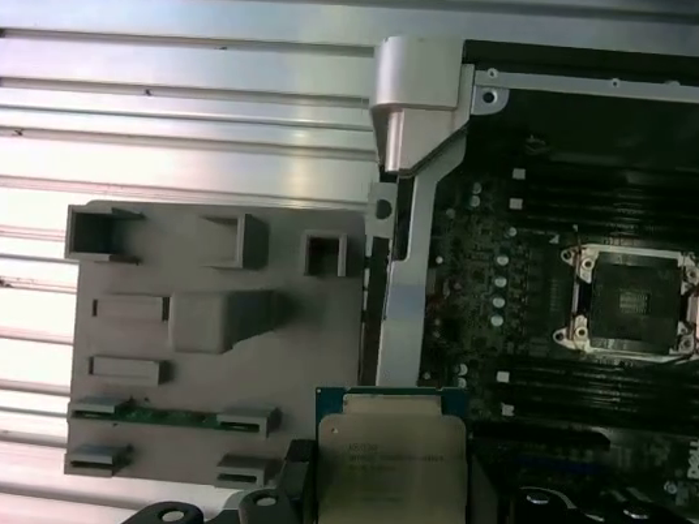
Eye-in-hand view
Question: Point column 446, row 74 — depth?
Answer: 21.3 cm or so.

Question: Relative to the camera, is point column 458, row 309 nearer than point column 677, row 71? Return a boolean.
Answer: False

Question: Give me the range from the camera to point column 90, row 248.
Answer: Somewhere near 37.4 cm.

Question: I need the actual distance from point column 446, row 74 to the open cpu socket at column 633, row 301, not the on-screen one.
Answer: Somewhere around 22.8 cm.

